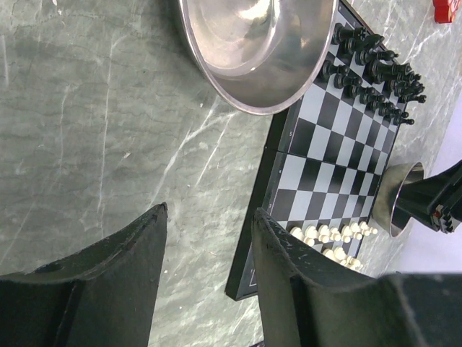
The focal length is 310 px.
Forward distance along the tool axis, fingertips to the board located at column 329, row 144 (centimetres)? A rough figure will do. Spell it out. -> Fifteen centimetres.
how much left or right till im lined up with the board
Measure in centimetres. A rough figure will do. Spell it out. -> Twelve centimetres to the right.
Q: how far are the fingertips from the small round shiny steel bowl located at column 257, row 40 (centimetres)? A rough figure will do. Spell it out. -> Fifteen centimetres.
